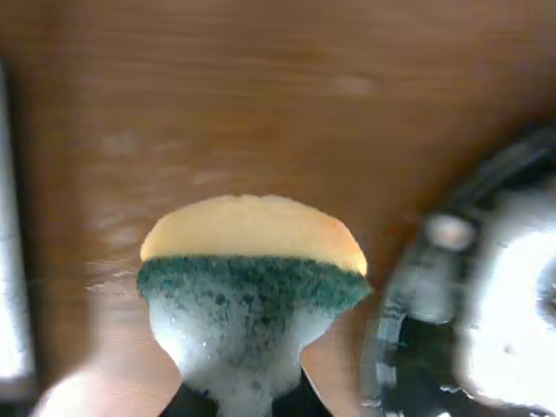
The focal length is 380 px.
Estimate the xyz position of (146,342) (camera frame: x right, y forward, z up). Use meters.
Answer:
(-0.097, 0.271, -0.099)

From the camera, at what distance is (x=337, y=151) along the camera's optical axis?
24.5cm

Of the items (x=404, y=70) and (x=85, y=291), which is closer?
(x=404, y=70)

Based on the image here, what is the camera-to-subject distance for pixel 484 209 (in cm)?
24.8

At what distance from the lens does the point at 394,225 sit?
9.99 inches

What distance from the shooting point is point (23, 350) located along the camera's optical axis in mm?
269

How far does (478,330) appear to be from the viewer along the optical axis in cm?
26.3

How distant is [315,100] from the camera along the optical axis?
0.24 metres

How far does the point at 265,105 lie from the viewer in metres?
0.24

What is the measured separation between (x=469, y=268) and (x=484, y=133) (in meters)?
0.09

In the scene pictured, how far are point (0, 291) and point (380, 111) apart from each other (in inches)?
11.62

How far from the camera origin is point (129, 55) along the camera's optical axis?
0.768ft

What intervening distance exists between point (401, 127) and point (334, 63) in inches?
2.30

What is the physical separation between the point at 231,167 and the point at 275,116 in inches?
1.71

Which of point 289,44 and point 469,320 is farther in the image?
point 469,320

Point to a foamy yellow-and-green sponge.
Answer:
(249, 261)

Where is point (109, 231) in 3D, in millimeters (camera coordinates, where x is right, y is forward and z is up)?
(-119, 256, -16)
